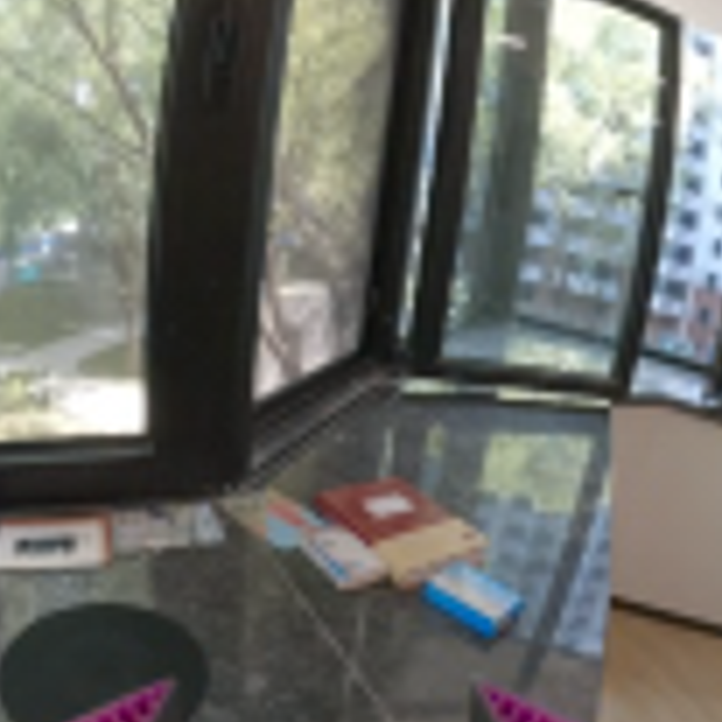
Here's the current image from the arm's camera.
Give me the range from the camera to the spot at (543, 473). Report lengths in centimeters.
111.6 centimeters from the camera.
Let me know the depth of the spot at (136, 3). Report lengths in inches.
Looks like 26.6 inches.
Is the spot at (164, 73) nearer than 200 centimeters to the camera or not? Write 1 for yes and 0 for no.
1
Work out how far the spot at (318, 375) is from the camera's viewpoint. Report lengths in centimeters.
About 130.2 centimeters.
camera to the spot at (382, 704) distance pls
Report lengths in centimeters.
52.5 centimeters or so.
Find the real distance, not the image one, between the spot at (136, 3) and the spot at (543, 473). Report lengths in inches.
Best guess: 40.9 inches.
